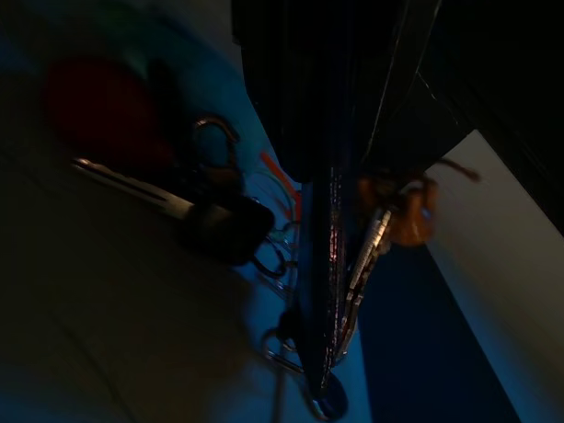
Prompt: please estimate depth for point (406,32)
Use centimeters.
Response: About 6.2 centimeters.

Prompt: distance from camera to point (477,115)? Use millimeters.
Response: I'd estimate 825 millimeters.

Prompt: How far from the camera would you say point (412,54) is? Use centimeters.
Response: Roughly 6.4 centimeters.

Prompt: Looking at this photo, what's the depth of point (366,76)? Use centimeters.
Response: I'd estimate 6.6 centimeters.

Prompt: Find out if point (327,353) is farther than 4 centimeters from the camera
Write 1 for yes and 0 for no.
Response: 1

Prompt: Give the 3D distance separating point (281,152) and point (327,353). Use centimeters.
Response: About 4.5 centimeters apart.

